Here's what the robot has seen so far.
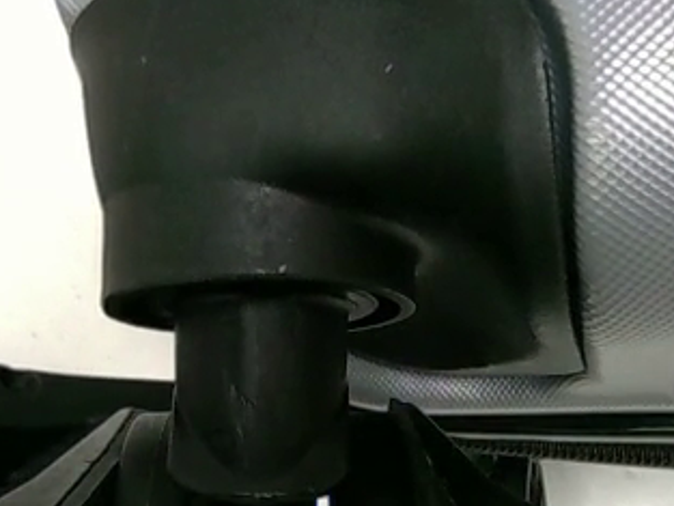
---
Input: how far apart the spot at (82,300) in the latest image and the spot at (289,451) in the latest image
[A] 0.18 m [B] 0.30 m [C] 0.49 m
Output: [B] 0.30 m
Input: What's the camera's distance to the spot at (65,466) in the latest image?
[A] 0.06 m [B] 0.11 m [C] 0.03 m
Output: [B] 0.11 m
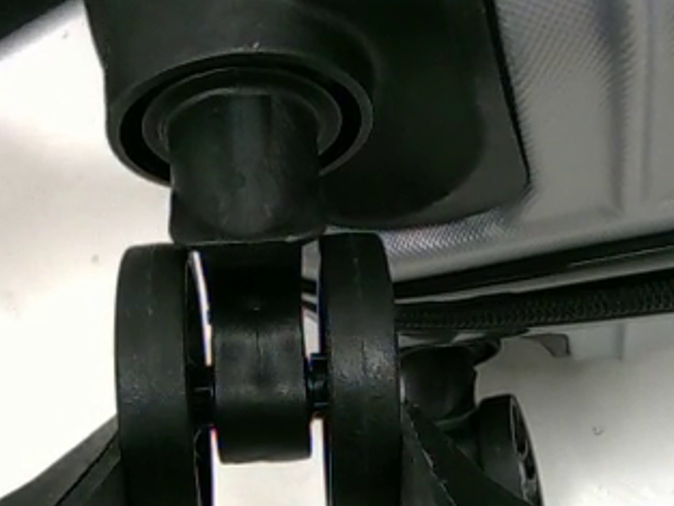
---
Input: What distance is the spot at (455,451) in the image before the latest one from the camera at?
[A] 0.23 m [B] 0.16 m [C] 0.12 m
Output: [C] 0.12 m
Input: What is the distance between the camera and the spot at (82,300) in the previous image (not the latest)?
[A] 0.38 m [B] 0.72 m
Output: [A] 0.38 m
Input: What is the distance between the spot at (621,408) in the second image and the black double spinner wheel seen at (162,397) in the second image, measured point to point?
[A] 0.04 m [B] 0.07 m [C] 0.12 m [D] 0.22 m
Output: [D] 0.22 m
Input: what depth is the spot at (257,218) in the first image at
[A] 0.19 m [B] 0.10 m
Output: [B] 0.10 m
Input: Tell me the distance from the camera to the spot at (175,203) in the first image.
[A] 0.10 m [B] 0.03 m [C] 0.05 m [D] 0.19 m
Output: [A] 0.10 m
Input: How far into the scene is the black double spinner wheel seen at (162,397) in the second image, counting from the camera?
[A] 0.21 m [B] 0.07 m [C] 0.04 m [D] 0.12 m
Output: [D] 0.12 m
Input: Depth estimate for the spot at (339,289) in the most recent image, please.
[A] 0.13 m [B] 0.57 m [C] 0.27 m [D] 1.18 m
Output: [A] 0.13 m
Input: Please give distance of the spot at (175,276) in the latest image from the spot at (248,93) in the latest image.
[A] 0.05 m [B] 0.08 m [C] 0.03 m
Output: [C] 0.03 m
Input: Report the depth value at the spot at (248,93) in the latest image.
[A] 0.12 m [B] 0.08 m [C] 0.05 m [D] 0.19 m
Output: [A] 0.12 m
